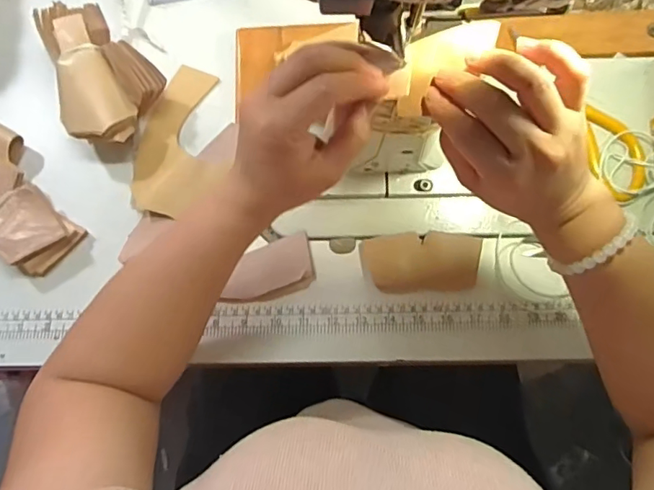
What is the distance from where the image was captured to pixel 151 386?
1.213ft

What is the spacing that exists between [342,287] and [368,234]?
56 millimetres

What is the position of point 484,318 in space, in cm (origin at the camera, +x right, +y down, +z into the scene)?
(14.1, 6.6, 45.9)

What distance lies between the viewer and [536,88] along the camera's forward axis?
0.28 m

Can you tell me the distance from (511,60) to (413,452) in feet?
0.78

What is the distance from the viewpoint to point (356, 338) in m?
0.46

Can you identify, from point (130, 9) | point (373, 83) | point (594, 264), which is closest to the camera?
point (373, 83)

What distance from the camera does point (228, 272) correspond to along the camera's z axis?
1.241 ft

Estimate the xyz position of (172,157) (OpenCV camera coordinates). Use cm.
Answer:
(-15.1, -8.6, 50.3)

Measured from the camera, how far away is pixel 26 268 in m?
0.46

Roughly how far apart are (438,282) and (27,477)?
0.34 m

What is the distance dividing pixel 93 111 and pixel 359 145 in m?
0.29

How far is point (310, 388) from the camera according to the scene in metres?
0.67

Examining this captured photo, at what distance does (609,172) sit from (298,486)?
15.60 inches

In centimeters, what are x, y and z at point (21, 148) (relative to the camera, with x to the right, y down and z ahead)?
(-30.3, -9.6, 50.9)

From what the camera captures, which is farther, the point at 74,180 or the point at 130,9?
the point at 130,9

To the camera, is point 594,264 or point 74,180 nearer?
point 594,264

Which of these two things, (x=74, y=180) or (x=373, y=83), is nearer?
(x=373, y=83)

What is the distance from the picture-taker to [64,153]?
20.64 inches

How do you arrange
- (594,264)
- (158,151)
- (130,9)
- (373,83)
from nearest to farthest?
(373,83), (594,264), (158,151), (130,9)

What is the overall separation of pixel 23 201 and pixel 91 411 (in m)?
0.24

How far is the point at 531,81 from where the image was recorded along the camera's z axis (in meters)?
0.28

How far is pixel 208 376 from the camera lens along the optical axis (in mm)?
650
